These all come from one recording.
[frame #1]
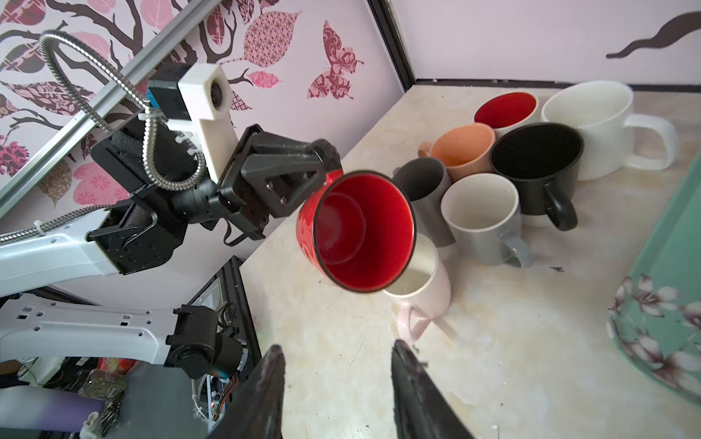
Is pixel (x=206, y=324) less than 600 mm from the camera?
yes
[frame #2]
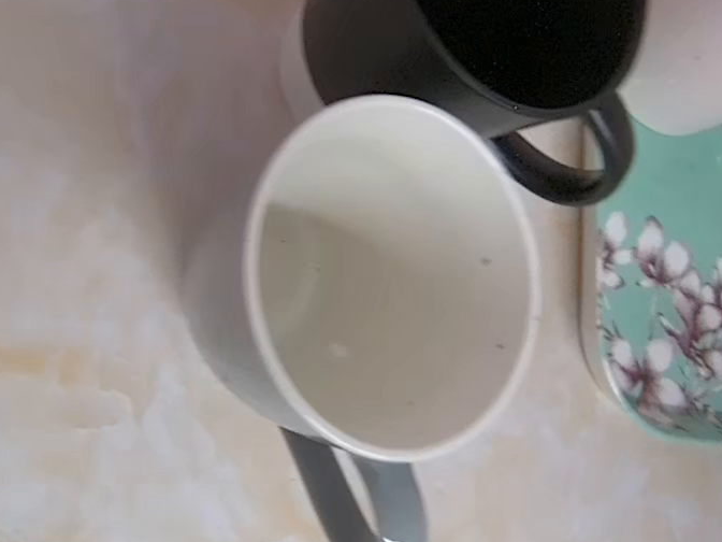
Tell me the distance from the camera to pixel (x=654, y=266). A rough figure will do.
352 mm
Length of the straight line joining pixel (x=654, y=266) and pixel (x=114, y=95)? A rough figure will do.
251 mm
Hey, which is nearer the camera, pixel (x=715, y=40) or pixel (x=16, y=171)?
pixel (x=16, y=171)
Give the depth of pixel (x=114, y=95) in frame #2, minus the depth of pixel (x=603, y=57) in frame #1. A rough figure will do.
-189 mm
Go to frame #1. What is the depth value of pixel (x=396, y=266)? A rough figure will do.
215 mm
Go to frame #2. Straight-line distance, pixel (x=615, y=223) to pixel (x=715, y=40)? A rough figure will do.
81 mm
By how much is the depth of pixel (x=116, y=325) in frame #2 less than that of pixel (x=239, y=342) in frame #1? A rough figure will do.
256 mm
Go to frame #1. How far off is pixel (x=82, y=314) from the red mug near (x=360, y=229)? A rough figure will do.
428 mm
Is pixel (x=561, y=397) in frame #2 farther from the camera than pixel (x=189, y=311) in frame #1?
no
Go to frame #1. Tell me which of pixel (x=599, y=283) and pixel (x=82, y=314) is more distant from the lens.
pixel (x=82, y=314)
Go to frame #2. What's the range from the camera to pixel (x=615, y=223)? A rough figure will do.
344 mm
